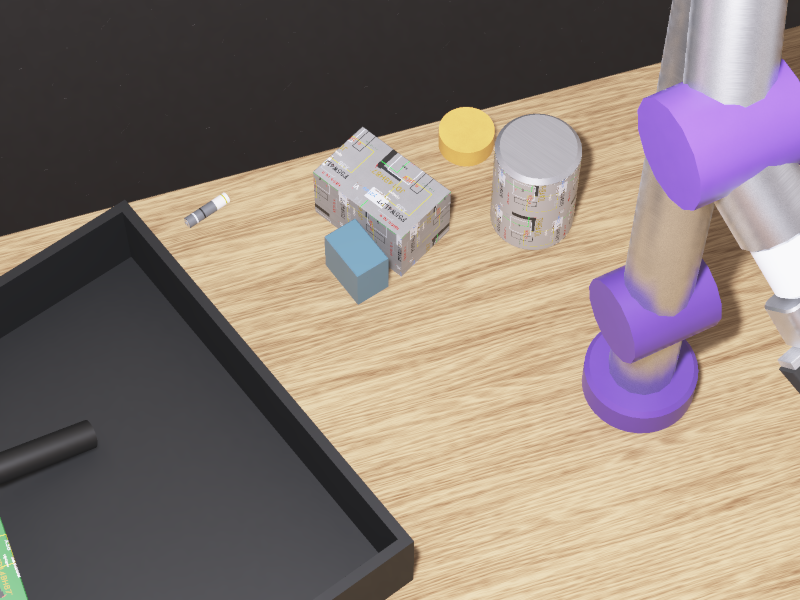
> For this image, determine the depth of the battery at x=206, y=210.
1: 1.87 m
2: 0.51 m
3: 0.98 m
4: 3.57 m
1
> how far away is the spot at pixel x=187, y=280 from the camera in this shot
1: 1.76 m
2: 1.00 m
1
> depth from camera for the box at x=383, y=198
1: 3.60 m
2: 1.81 m
3: 0.91 m
2
> Find the distance between the spot at pixel x=743, y=340 and the camera.
1: 0.61 m
2: 1.82 m
3: 1.05 m
4: 0.35 m
2
